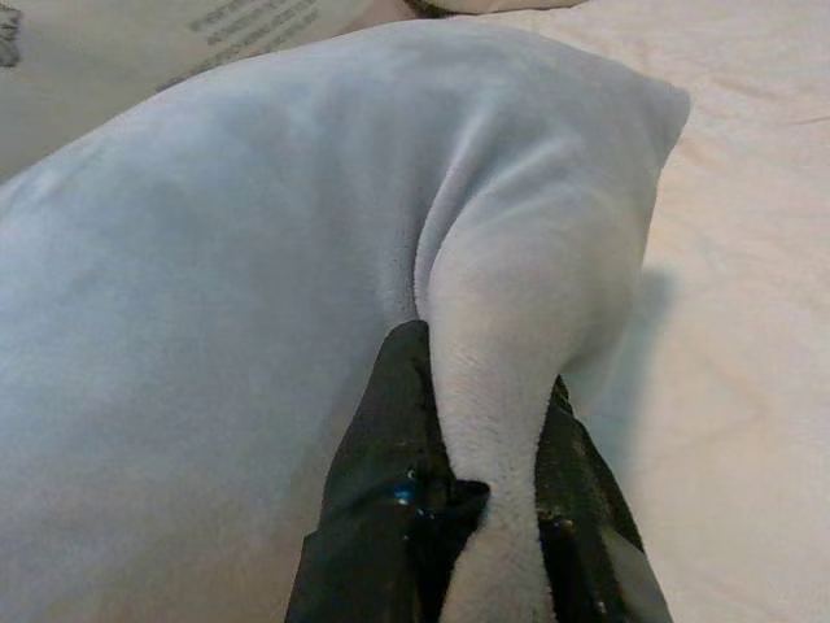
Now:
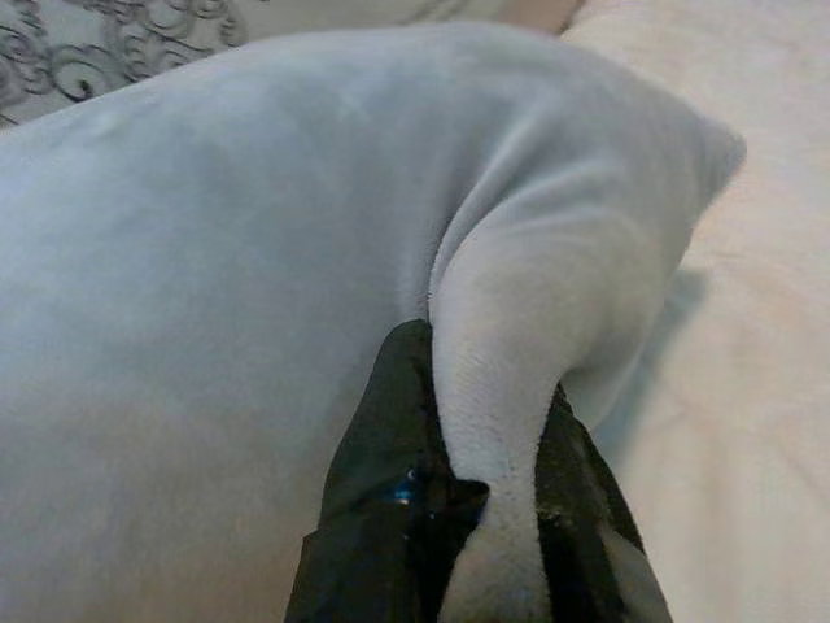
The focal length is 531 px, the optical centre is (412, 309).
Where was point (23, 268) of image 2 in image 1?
out of view
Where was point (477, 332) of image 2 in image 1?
moved
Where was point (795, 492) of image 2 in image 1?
hidden
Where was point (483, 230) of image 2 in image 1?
moved
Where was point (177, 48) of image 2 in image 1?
out of view
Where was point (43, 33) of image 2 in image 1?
out of view
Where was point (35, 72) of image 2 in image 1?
out of view
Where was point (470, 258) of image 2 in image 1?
moved
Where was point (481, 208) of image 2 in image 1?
moved
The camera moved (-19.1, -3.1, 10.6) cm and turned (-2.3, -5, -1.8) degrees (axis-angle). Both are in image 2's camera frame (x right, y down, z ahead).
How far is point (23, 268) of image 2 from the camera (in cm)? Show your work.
In image 1: out of view, so can't triangulate
Estimated depth ≈ 9.3 cm
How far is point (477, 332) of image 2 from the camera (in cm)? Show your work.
In image 1: it moved, so can't triangulate
Estimated depth ≈ 6.9 cm
